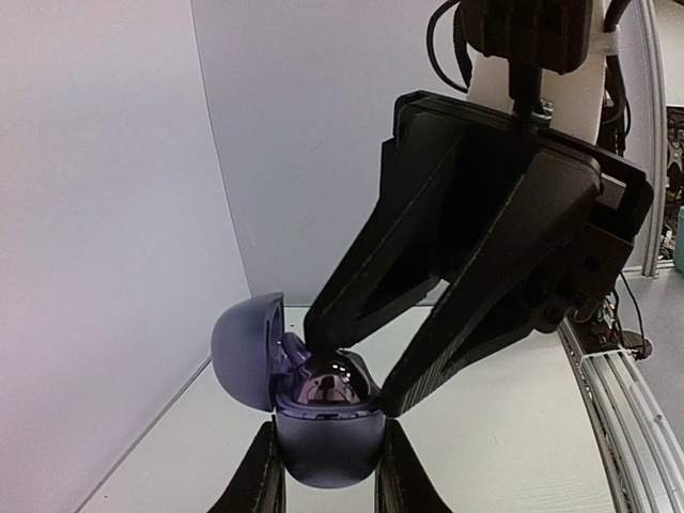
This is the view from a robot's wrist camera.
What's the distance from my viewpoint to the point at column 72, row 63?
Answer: 16.5 inches.
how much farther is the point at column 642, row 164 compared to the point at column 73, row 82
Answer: 6.9 inches more distance.
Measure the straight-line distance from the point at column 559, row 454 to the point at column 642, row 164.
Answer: Approximately 26.5 inches.
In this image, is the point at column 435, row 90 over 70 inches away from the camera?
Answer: no
